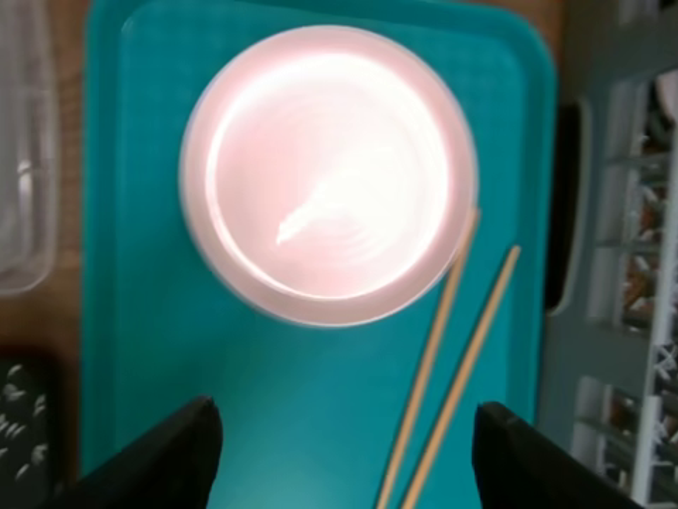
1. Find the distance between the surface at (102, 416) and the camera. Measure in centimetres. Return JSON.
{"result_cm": 29}
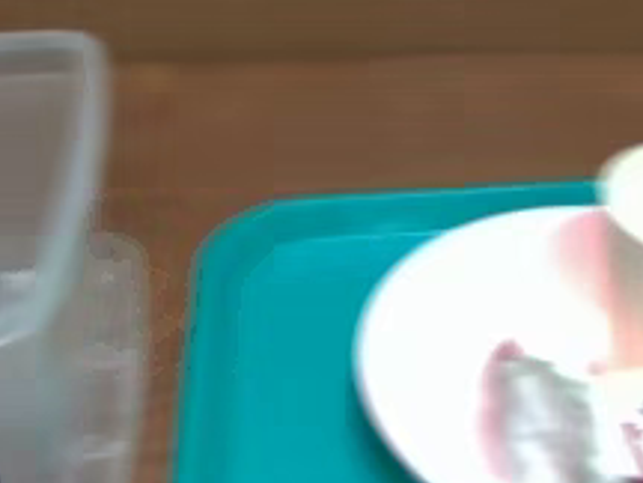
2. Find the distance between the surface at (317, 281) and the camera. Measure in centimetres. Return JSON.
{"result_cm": 41}
